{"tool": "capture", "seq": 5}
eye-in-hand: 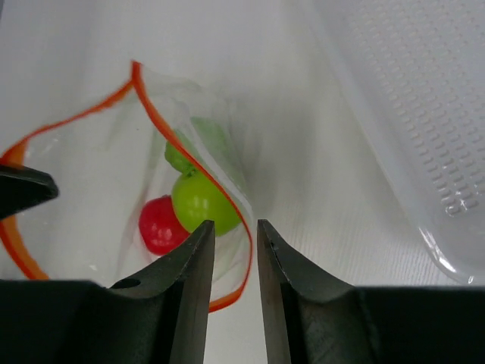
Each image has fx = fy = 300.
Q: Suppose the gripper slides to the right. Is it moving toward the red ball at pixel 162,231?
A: No
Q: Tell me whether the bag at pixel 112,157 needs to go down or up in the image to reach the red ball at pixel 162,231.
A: Down
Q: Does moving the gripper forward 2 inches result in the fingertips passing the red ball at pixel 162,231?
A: No
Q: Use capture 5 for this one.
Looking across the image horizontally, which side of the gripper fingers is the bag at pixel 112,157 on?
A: Left
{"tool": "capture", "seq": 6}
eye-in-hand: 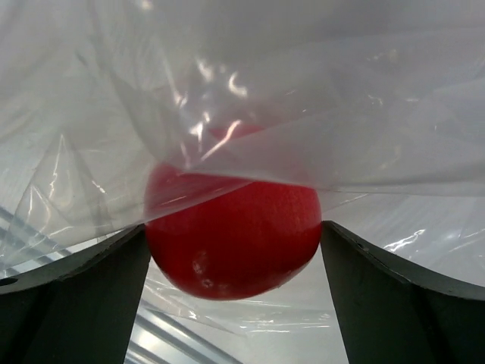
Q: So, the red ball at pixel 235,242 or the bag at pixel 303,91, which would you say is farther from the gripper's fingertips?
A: The bag
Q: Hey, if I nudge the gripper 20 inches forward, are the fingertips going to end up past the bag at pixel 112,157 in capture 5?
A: Yes
